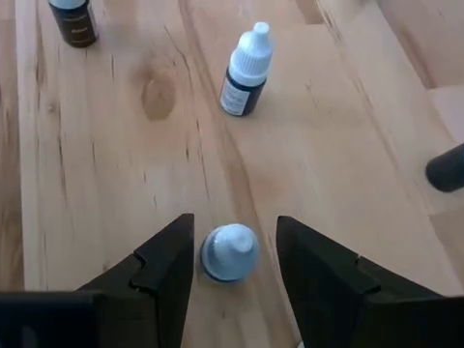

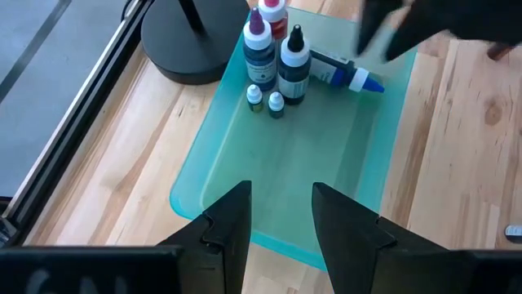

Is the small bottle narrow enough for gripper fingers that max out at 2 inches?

yes

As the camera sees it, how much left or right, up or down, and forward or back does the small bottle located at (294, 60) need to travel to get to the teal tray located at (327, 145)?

right: 1.8 inches, down: 3.3 inches, forward: 2.2 inches

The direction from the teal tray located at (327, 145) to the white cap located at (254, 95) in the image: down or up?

up

